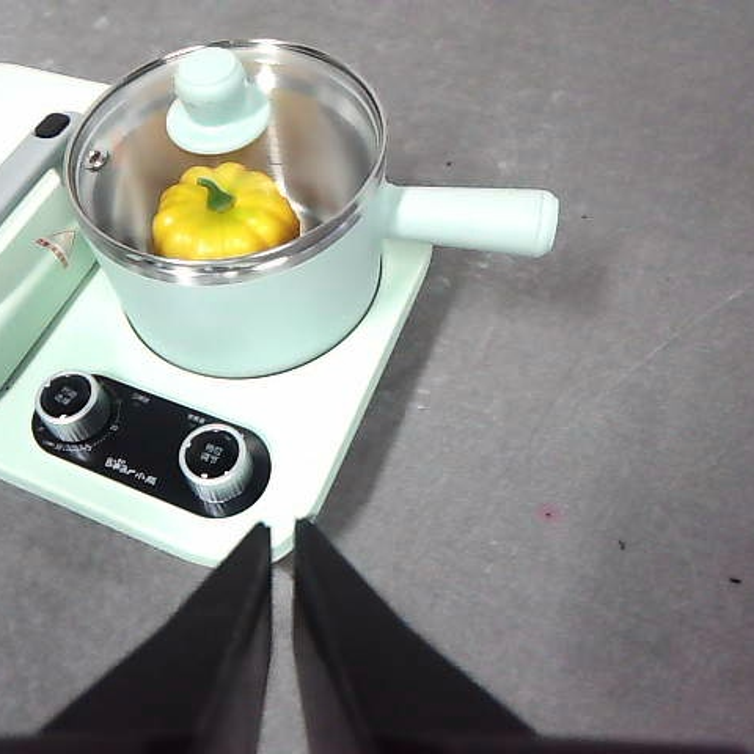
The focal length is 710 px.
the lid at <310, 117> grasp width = 10.2 cm
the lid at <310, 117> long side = 15.3 cm
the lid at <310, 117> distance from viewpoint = 37.2 cm
